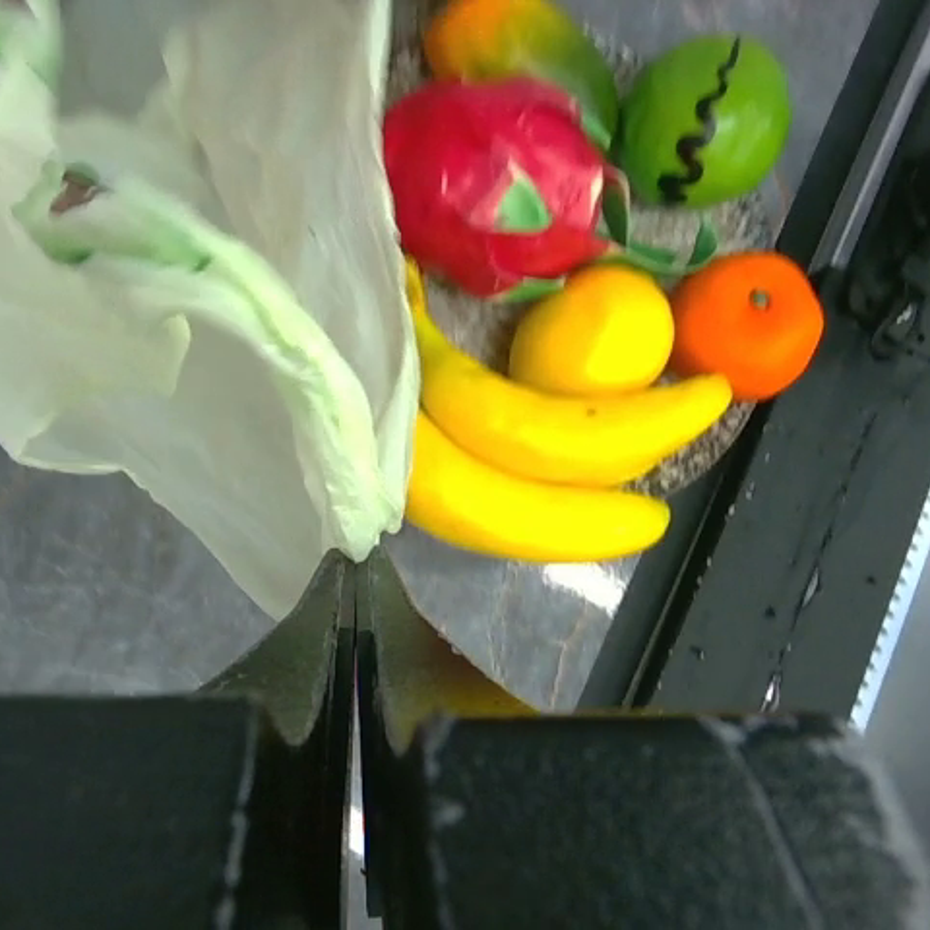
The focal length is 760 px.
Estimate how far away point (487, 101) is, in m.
0.307
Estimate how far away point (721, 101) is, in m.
0.345
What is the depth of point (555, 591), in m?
0.391
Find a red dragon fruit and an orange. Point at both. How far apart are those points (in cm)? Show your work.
Red dragon fruit: pixel (506, 202), depth ≈ 30.2 cm
Orange: pixel (748, 314), depth ≈ 35.8 cm
Offset in the image plane ≈ 13.0 cm
Depth offset = 35.8 − 30.2 = 5.6 cm
Straight-line distance = √(offset in the image plane² + depth offset²) = √(13.0² + 5.6²) = 14.2 cm
